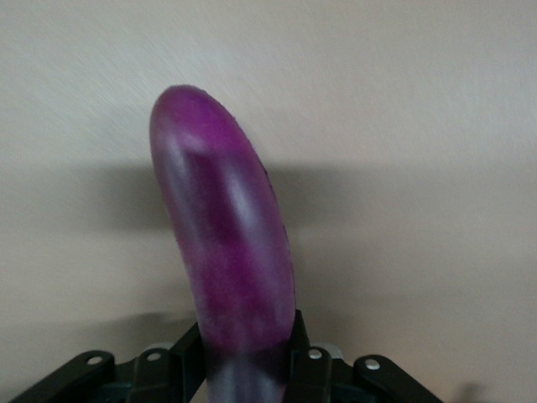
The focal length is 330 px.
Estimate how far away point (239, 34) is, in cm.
13.8
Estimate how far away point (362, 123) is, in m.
0.155
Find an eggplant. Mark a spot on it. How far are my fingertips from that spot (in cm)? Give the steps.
Where the fingertips would meet: pixel (250, 328), depth ≈ 16.4 cm
Eggplant: pixel (221, 203), depth ≈ 9.5 cm
Ahead = object depth - fingertip depth = 9.5 - 16.4 = -6.9 cm
Right of the fingertips ≈ -0.4 cm
Down from the fingertips ≈ -6.3 cm
Total distance = sqrt(ahead^2 + right^2 + down^2) = sqrt((-6.9)^2 + (-0.4)^2 + (-6.3)^2) = 9.4 cm
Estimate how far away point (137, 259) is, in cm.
14.6
